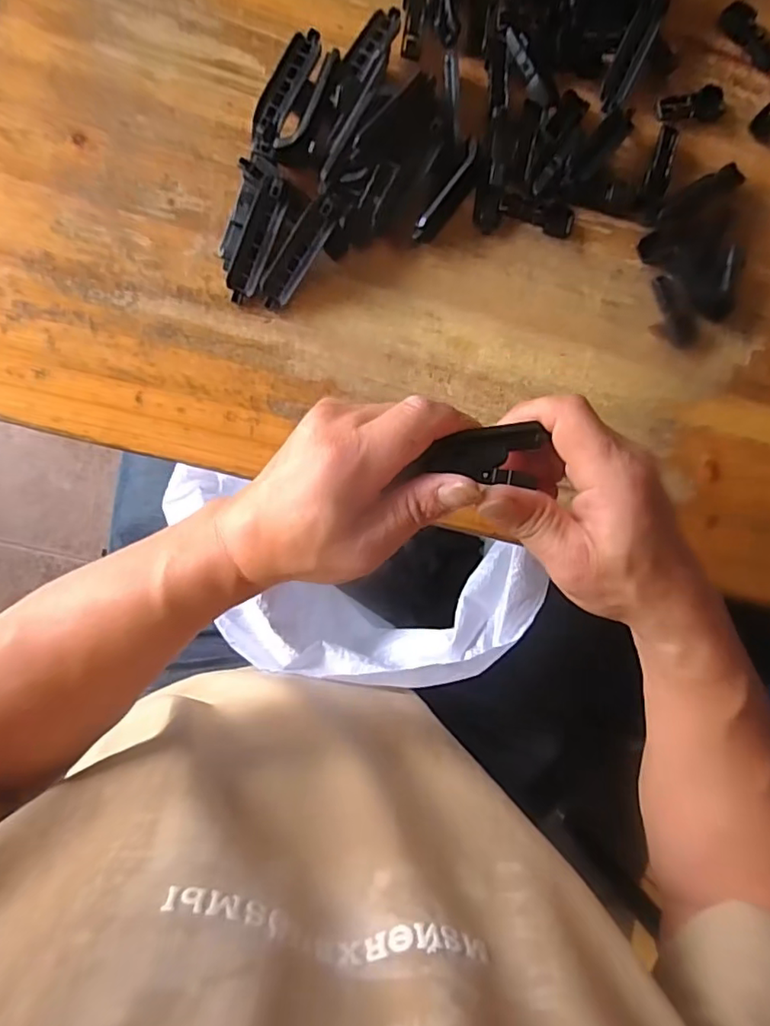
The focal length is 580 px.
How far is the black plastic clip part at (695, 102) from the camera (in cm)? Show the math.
Endpoints: (656, 112), (724, 101)
Actual size ≈ 4.9 cm
Size in the image = √((724 - 656)² + (112 - 101)²) = 69 px
Distance = focal length · actual size / size in the image = 580 · 4.9 / 69 = 41.2 cm
